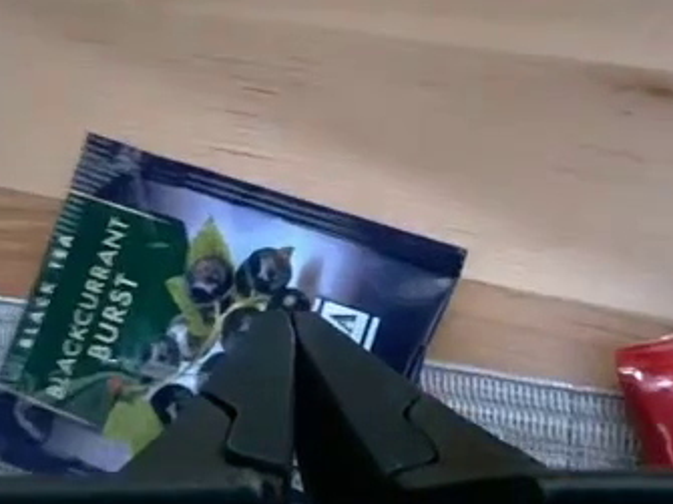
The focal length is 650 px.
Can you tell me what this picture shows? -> A dark gripper is over a blackcurrant black tea packet lying on a wooden surface and a grey woven cloth, with part of a shiny red item at the right edge.
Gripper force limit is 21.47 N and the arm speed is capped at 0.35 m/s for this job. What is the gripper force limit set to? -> 21.47 N
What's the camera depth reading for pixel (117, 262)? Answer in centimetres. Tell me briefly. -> The camera is separated from pixel (117, 262) by 12 cm.
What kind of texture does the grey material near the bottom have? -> A ribbed, woven texture
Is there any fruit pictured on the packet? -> Yes, dark berries
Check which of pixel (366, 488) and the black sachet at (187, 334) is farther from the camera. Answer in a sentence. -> Checking pixel (366, 488) against the black sachet at (187, 334), the farther from the camera turns out to be the black sachet at (187, 334).
